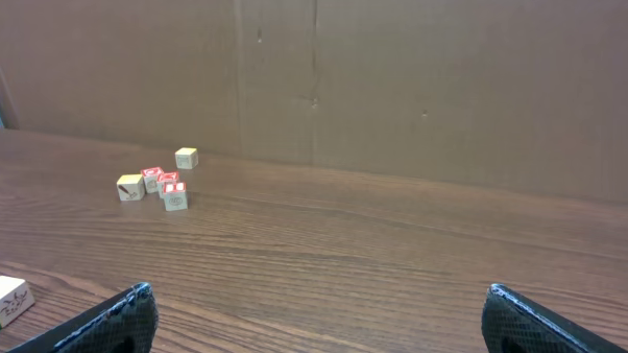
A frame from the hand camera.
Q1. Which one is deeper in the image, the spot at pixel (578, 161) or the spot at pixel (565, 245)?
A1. spot at pixel (578, 161)

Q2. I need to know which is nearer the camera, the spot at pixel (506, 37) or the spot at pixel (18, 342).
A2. spot at pixel (18, 342)

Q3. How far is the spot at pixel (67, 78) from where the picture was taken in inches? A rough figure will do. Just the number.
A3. 30

